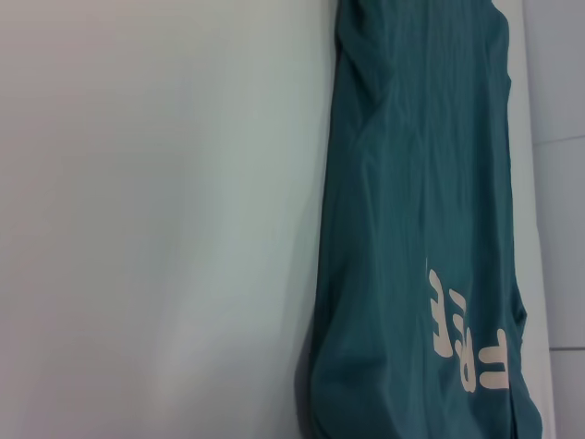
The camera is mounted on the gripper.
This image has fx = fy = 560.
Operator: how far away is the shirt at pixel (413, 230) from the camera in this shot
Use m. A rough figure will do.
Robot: I'd say 0.34 m.
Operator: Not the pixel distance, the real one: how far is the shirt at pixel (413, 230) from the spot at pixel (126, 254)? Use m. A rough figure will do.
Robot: Roughly 0.23 m in a straight line.
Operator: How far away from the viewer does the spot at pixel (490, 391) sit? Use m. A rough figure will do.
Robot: 0.43 m, roughly.
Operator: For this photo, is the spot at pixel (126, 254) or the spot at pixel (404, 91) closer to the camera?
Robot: The spot at pixel (126, 254), it seems.
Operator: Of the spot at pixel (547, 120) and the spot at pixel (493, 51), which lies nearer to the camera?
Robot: It's the spot at pixel (493, 51).
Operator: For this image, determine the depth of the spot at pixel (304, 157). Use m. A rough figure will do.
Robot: Somewhere near 0.24 m.
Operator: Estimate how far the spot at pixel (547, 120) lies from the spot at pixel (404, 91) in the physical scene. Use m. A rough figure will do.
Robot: Around 0.83 m, point to point.
